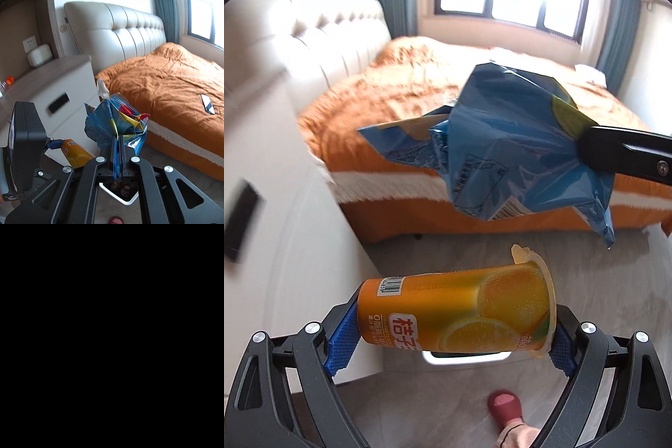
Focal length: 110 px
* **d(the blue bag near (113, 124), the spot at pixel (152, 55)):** 1.17 metres
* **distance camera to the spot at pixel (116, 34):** 0.62 metres
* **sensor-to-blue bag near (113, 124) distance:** 0.13 metres
